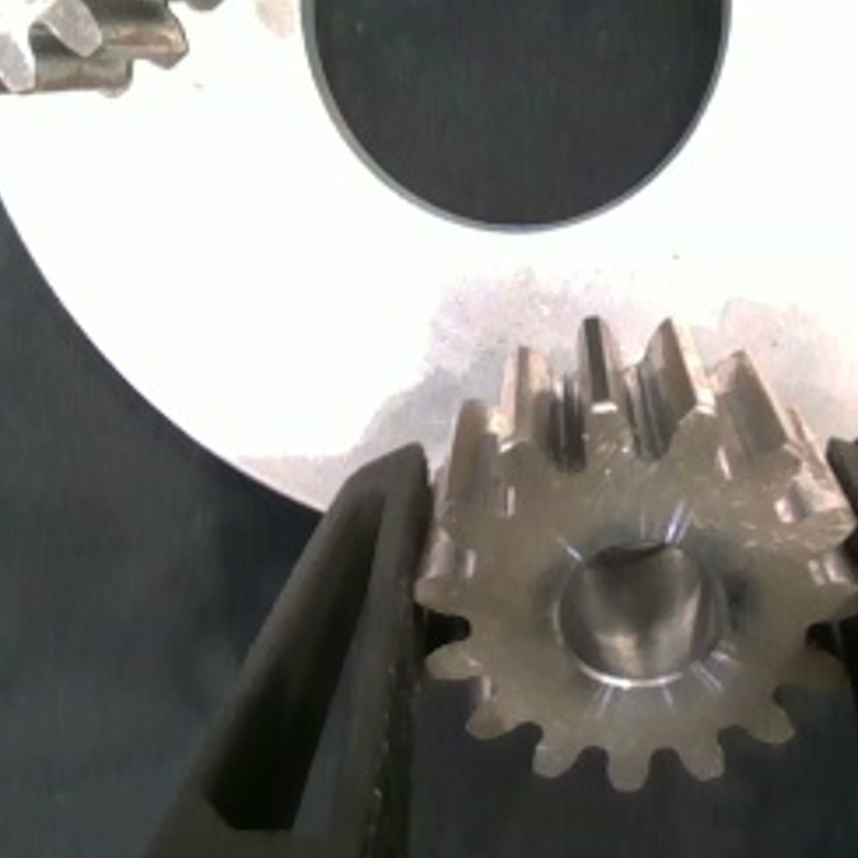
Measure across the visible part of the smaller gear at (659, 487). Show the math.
Physical size ≈ 4.0 cm
Endpoints: (607, 751), (689, 342)
Apparent size = √((689 − 607)² + (751 − 342)²) = 417 px
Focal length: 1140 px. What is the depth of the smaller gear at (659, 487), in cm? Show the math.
Distance from the camera = focal length × physical size ÷ apparent size = 1140 × 4.0 ÷ 417 = 10.9 cm
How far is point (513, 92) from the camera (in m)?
0.14
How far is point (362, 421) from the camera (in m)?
0.15
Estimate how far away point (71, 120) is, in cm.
13.8
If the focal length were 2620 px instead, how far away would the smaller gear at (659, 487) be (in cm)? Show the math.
Distance from the camera = focal length × physical size ÷ apparent size = 2620 × 4.0 ÷ 417 = 25.1 cm
